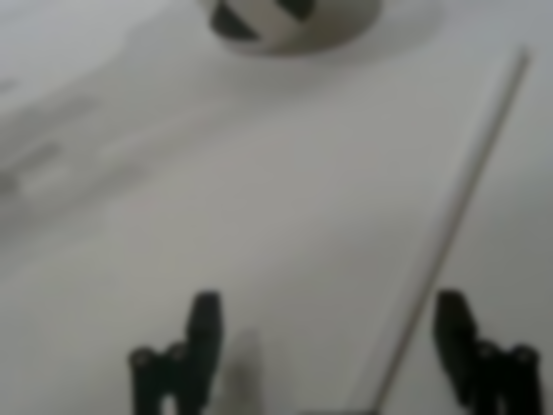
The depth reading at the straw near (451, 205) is 21.6 centimetres.
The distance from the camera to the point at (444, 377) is 17.3 centimetres.
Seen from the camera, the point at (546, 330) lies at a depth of 17.8 centimetres.
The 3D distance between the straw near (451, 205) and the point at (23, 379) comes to 18.3 centimetres.
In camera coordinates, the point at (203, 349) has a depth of 15.5 centimetres.
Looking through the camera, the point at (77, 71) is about 32.3 centimetres away.
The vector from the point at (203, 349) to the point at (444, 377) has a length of 8.2 centimetres.
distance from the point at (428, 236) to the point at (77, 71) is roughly 23.8 centimetres
